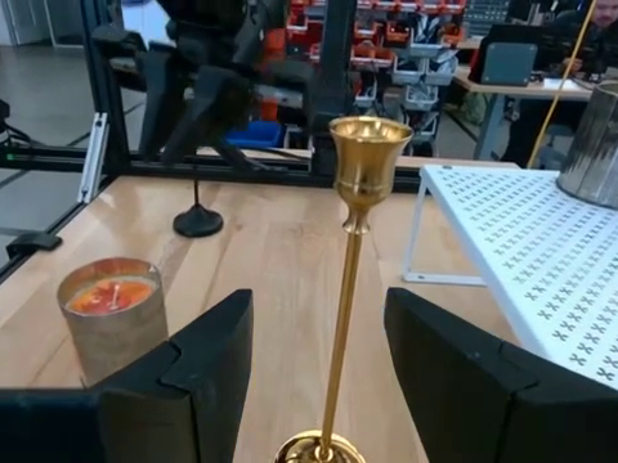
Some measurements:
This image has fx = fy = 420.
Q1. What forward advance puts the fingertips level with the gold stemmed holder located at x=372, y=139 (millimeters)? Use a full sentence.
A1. The approach-axis offset between the TCP and the gold stemmed holder located at x=372, y=139 is 60 millimeters.

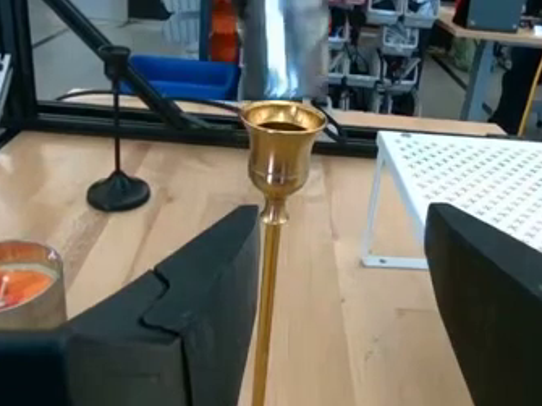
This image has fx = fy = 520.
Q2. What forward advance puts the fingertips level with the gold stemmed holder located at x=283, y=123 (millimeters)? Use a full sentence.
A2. The approach-axis offset between the TCP and the gold stemmed holder located at x=283, y=123 is 89 millimeters.

